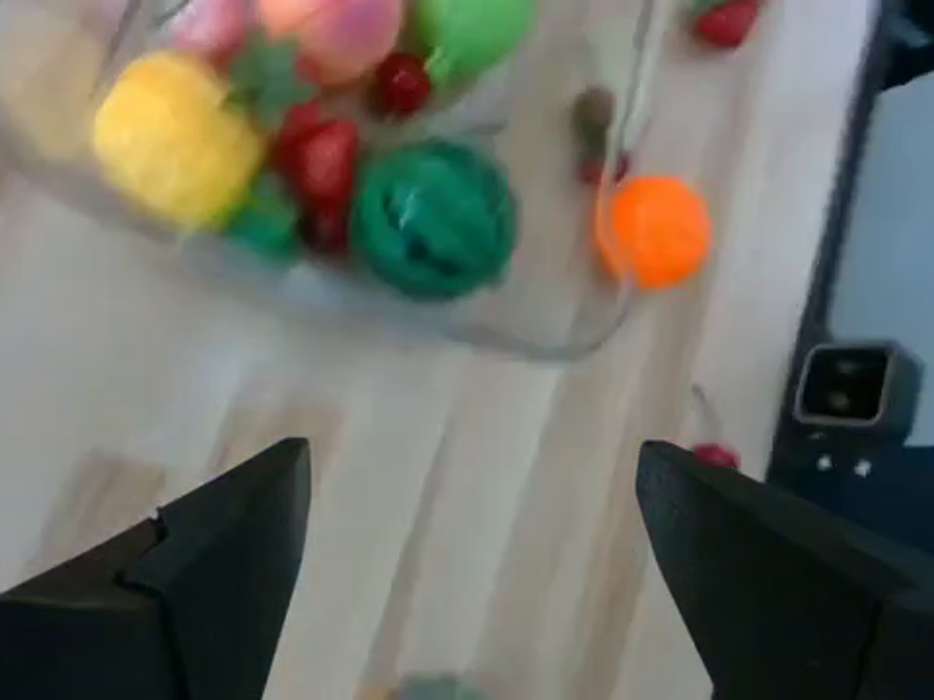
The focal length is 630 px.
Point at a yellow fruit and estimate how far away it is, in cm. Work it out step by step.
Location: (178, 142)
Opposite edges: (140, 202), (220, 78)
Apparent span = √((220 - 140)² + (202 - 78)²) = 148 px
Actual span ≈ 4.8 cm
Depth = focal length × actual span / apparent span = 630 × 4.8 / 148 = 20.4 cm
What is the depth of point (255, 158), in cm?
21.2
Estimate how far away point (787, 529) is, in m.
0.072
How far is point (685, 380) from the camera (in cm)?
32.3
